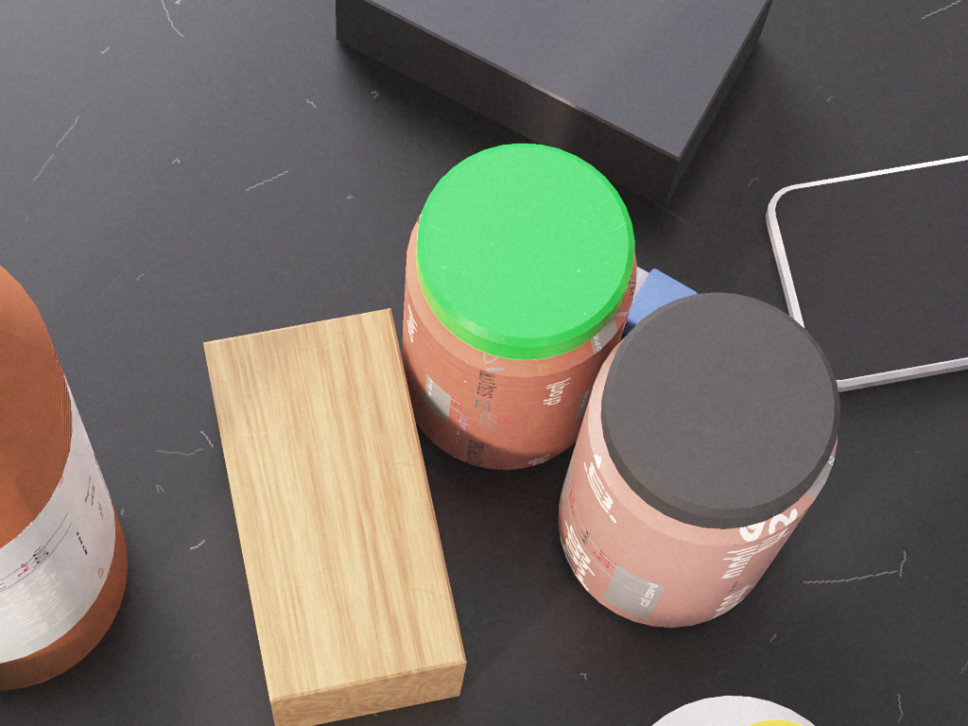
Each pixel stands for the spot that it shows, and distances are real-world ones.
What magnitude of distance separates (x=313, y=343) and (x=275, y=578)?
0.236 feet

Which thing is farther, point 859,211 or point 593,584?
point 859,211

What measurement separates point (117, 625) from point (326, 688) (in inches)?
3.50

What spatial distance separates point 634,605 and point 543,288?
120 mm

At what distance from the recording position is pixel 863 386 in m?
0.765

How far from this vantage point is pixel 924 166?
786 mm

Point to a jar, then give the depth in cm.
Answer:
(514, 302), 64.5 cm

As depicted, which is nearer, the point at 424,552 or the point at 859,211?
the point at 424,552

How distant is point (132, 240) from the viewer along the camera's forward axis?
773 mm

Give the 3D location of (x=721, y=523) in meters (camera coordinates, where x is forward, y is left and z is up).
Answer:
(0.625, -0.062, -0.042)

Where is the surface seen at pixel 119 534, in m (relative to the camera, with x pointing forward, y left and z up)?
(0.717, 0.110, -0.052)

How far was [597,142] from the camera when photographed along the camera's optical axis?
30.14 inches

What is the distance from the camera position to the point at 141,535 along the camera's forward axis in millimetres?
742

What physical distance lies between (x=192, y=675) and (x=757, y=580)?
0.175 metres

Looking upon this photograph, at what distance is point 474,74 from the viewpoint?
2.518 feet

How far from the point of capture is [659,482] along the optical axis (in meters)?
0.621

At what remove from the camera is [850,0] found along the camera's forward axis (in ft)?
2.668

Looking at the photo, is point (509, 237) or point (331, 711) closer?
point (509, 237)
